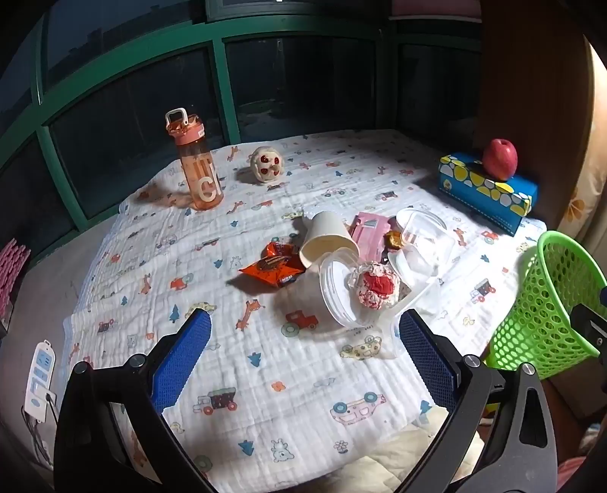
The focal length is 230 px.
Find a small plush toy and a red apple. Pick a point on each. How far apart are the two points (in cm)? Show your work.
Small plush toy: at (266, 161), depth ≈ 51.6 cm
Red apple: at (496, 167), depth ≈ 31.8 cm
Gap in the image plane ≈ 45.9 cm
Depth gap = 51.6 - 31.8 = 19.8 cm
Straight-line distance = √(gap in the image plane² + depth gap²) = √(45.9² + 19.8²) = 50.0 cm
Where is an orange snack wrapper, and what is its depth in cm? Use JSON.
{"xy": [281, 266], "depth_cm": 31.2}
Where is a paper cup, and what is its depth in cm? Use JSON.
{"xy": [327, 235], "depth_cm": 28.9}
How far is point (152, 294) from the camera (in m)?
0.324
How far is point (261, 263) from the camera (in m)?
0.328
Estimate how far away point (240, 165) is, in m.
0.663
